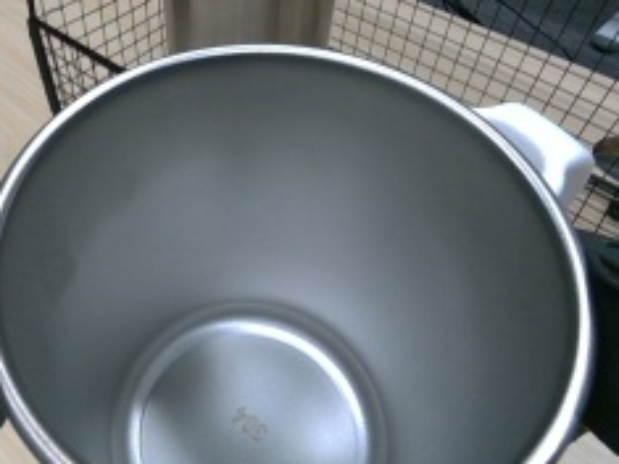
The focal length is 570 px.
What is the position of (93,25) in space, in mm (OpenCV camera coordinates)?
(-182, -175, 454)

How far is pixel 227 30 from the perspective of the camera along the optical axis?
253 millimetres

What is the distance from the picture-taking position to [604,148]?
0.424 m

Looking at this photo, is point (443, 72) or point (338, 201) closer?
point (338, 201)

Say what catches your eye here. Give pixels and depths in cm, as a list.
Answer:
- open steel cup [280,288]: 12.0 cm

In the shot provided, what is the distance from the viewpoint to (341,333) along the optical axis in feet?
0.386

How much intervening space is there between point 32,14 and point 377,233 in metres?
0.268

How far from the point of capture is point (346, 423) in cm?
11.1

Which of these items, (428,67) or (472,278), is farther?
(428,67)

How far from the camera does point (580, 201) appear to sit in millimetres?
388

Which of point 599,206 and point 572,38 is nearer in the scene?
point 599,206

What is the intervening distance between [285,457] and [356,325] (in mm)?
28

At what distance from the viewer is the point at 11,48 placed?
42.5 centimetres

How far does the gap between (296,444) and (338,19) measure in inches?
17.41

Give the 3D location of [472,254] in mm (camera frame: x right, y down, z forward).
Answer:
(26, 3, 99)

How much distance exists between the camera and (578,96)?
0.456 meters

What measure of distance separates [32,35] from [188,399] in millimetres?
265

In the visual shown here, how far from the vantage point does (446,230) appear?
0.101m
